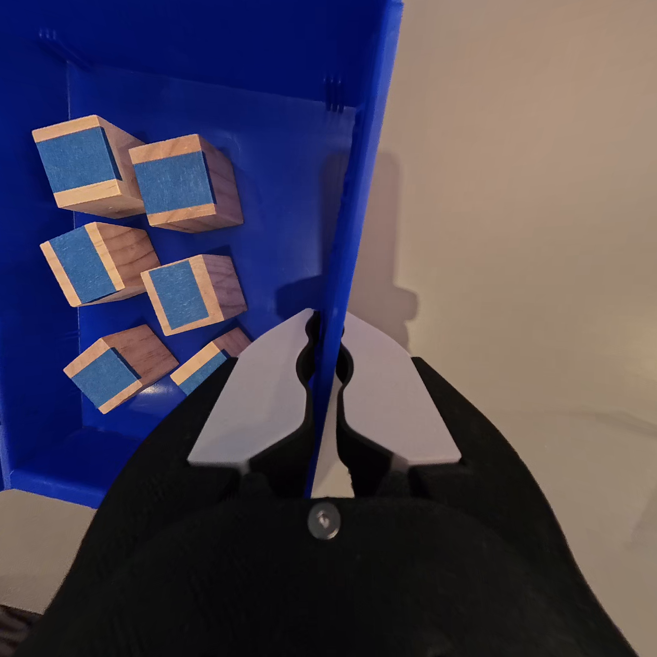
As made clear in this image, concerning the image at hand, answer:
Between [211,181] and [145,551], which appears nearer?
[145,551]

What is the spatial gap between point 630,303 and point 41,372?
1.306 ft

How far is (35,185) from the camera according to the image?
17.0 centimetres

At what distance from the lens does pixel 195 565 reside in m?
0.045

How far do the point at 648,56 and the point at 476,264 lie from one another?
0.432ft

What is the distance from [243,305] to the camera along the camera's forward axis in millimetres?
191

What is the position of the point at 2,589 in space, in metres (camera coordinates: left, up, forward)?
(0.350, -0.280, 0.296)

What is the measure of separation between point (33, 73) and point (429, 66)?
0.744ft

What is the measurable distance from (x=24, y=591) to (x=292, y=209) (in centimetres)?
48.1

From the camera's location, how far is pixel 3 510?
0.882 ft

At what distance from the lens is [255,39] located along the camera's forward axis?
128 mm

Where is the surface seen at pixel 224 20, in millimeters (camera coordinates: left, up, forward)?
(46, 136, 122)

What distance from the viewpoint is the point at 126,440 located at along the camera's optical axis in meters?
0.226

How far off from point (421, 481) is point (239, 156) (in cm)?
19.8

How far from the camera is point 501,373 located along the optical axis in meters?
0.194

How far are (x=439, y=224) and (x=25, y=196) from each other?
0.255 meters

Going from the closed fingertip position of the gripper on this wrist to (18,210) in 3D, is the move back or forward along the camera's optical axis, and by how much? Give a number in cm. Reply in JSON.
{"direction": "forward", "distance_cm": 1.9}

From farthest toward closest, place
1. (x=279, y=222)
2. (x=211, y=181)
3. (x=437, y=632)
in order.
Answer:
(x=279, y=222)
(x=211, y=181)
(x=437, y=632)

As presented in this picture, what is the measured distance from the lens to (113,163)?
14.7 centimetres

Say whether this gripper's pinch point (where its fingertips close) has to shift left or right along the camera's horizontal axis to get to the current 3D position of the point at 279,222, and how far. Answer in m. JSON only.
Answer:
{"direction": "left", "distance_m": 0.031}

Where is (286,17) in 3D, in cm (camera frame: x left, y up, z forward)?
(1.7, 12.9, 11.4)

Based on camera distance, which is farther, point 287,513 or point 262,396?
point 262,396

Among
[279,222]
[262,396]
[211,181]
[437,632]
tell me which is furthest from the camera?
[279,222]

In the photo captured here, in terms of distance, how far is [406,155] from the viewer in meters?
0.169

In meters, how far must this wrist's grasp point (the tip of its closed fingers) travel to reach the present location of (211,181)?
0.094

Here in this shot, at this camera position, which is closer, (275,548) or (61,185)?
(275,548)

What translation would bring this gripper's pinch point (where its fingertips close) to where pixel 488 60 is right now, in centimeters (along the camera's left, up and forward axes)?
(-9.1, 14.4, 0.9)
